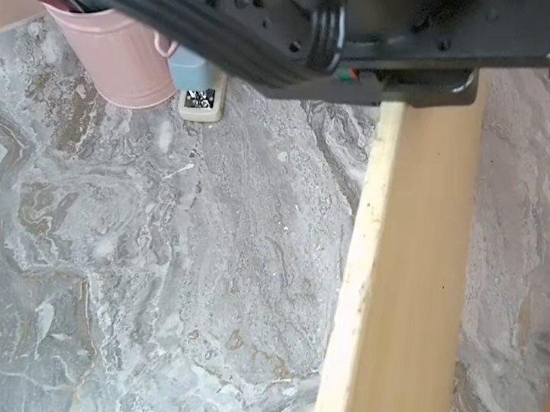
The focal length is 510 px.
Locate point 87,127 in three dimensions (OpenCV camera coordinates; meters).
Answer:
(-0.169, -0.068, 0.540)

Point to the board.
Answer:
[396, 297]

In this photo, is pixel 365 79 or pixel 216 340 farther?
pixel 216 340

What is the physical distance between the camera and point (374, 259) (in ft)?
0.43

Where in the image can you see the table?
(125,272)

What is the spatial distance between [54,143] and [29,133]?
0.03 meters

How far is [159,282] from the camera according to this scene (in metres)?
0.47

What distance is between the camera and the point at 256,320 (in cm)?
44.0

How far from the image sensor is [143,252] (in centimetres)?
47.8

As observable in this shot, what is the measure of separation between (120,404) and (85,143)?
0.23 metres

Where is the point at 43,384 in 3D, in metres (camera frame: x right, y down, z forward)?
(-0.173, 0.131, 0.440)

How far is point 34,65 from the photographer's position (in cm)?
57.7

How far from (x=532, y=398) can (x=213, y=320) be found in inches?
10.79

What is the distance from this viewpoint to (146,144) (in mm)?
526

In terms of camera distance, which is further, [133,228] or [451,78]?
[133,228]

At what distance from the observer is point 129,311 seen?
457mm

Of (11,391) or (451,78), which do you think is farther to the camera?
(11,391)

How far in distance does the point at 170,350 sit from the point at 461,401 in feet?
0.79

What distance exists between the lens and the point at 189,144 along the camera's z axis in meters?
0.52
